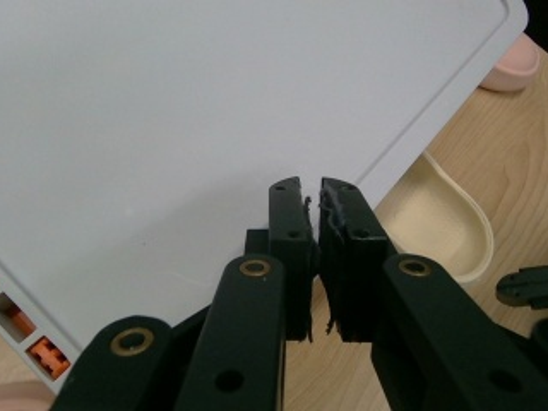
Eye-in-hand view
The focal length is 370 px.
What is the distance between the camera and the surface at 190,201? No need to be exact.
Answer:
Around 11cm.
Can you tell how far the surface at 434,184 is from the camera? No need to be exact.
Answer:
Around 33cm.
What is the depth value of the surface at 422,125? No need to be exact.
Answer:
Around 13cm.
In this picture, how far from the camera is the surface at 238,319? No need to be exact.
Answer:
Around 6cm.
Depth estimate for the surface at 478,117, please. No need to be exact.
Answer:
Around 39cm.
